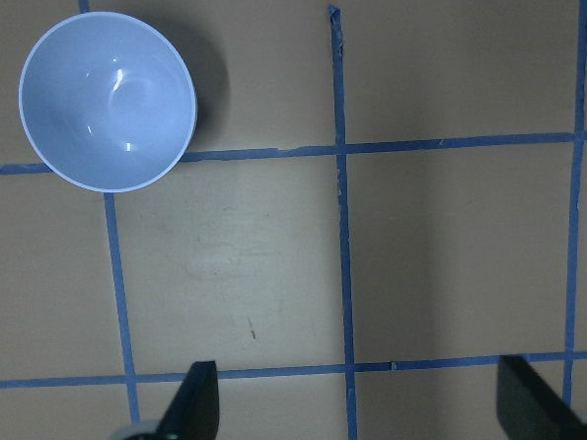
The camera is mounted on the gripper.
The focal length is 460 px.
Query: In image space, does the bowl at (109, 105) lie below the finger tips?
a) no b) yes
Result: a)
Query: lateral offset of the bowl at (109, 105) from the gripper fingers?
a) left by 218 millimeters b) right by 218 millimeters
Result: a)
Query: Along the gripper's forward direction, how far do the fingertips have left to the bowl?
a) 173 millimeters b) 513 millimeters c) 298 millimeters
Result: c)
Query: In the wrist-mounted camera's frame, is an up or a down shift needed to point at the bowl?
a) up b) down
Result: a)
